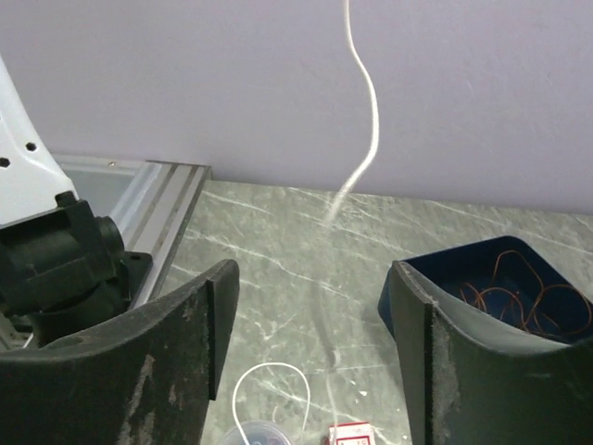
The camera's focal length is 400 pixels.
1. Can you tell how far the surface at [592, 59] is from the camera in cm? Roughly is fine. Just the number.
48
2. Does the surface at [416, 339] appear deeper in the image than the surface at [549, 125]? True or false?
false
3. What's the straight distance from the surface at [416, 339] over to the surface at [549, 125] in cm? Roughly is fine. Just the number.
56
